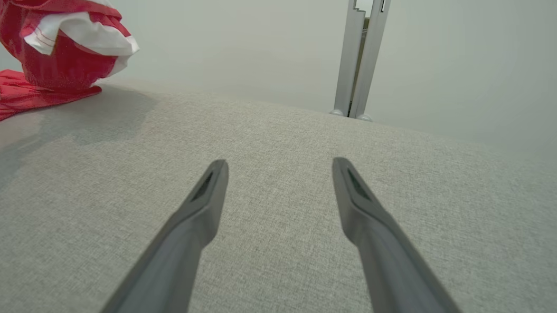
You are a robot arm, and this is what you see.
Which sits closer to the camera, the spot at (53, 26) or pixel (209, 18), in this frame?
Answer:
The spot at (53, 26).
Give the 3D distance separating pixel (512, 135) and the spot at (53, 26).
Answer:
Approximately 30.1 inches.
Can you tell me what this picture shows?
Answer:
A gripper's grey fingers reach over a pale, textured surface, with a red and white fabric-like object at the upper left and a metal upright against a plain light background.
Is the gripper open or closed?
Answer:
The gripper is open, with a gap between its fingers.
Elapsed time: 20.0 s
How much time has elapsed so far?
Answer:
20.0 s
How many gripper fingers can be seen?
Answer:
Two gripper fingers can be seen.
Say the depth of the post at (362, 37).
Answer:
Approximately 22.0 inches.
